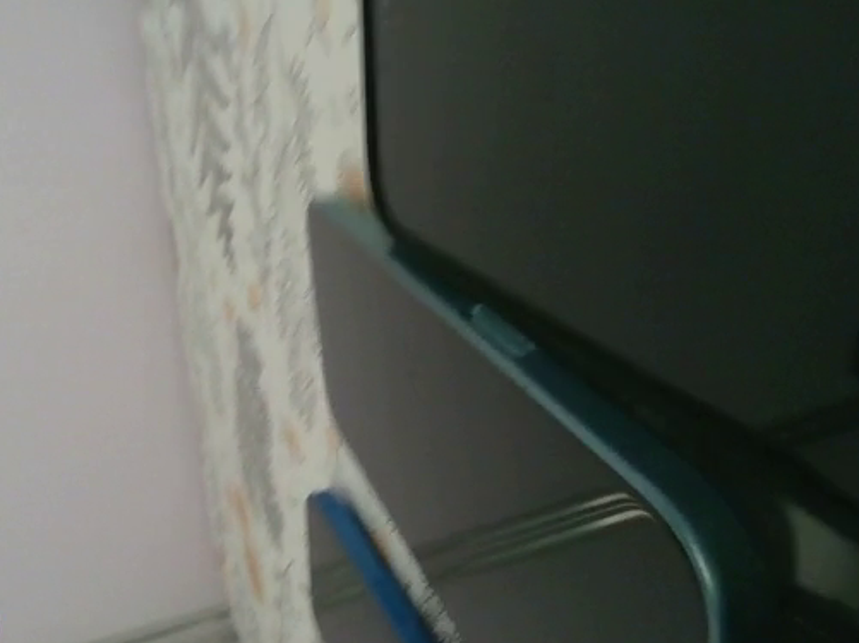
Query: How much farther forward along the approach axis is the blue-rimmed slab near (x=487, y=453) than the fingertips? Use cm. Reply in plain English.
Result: The blue-rimmed slab near (x=487, y=453) is 4 cm ahead.
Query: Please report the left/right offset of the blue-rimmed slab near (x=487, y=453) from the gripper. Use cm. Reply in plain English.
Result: 3 cm right.
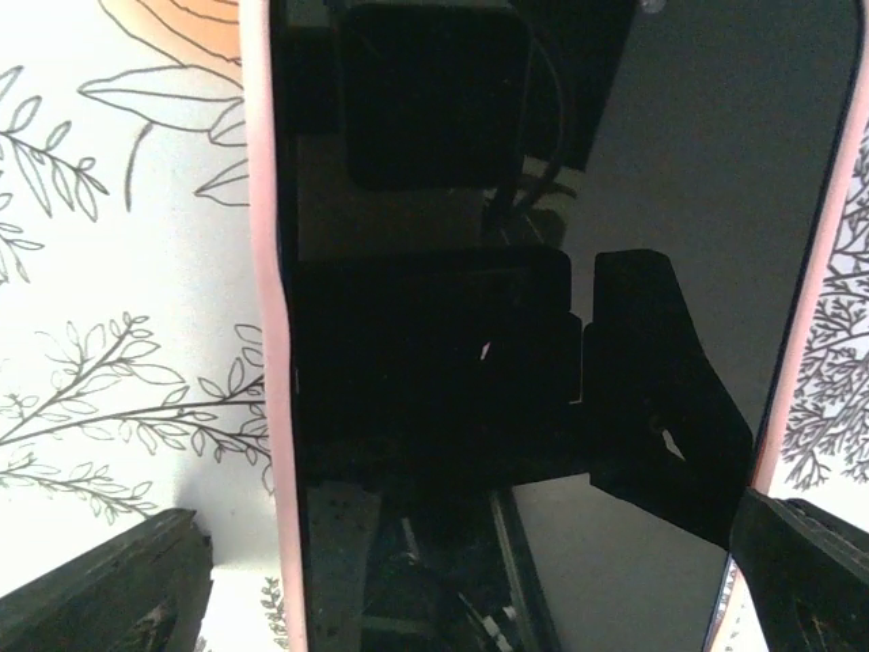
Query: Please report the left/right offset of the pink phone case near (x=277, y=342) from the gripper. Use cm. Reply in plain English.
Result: 3 cm left.
